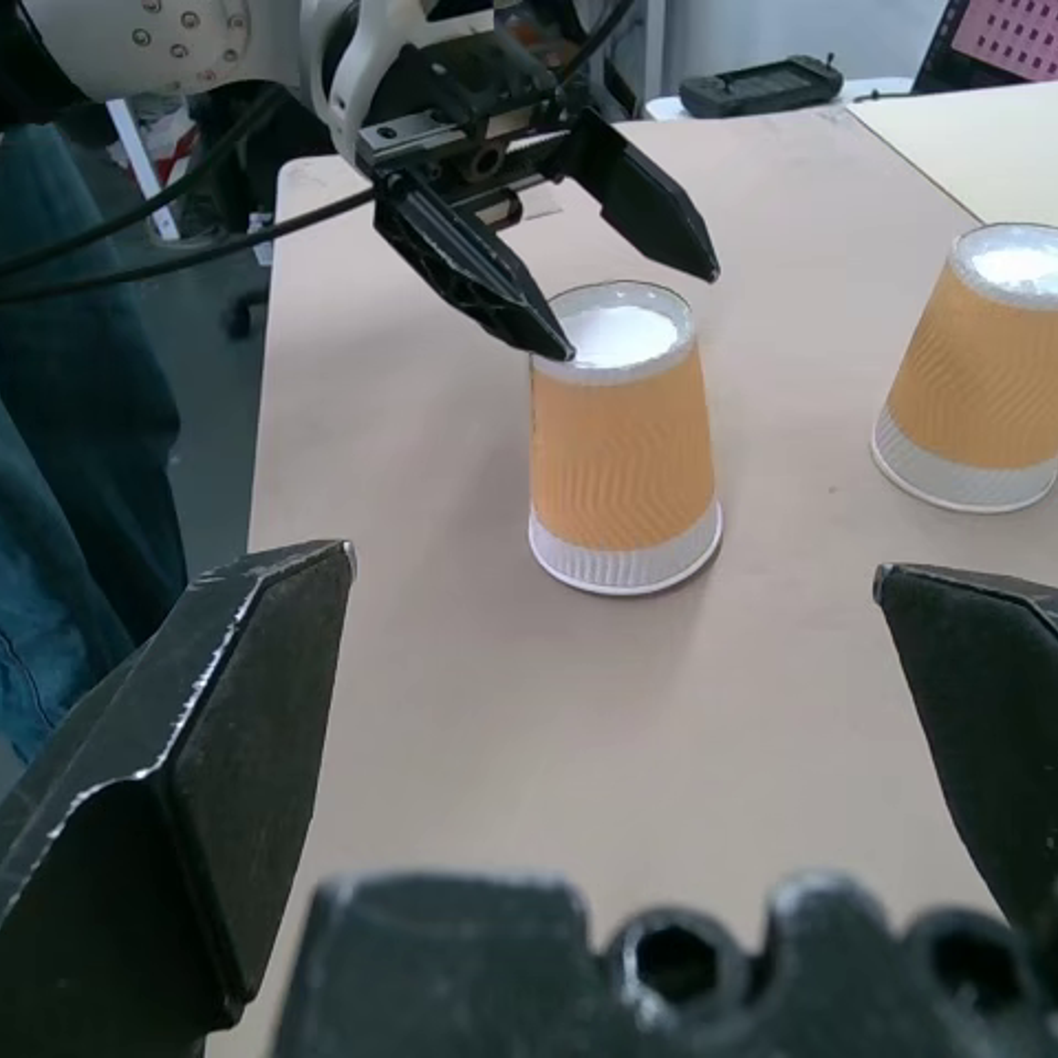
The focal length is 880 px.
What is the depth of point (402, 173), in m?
0.25
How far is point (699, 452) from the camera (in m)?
0.28
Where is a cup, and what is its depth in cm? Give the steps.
Location: (624, 512)
Endpoints: (625, 283), (625, 594)
Size in pixels = 594 − 283 = 311 px
Real size ≈ 10.3 cm
Distance from the camera = focal length × real size ÷ size in pixels = 880 × 10.3 ÷ 311 = 29.1 cm
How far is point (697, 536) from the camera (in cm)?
30.2
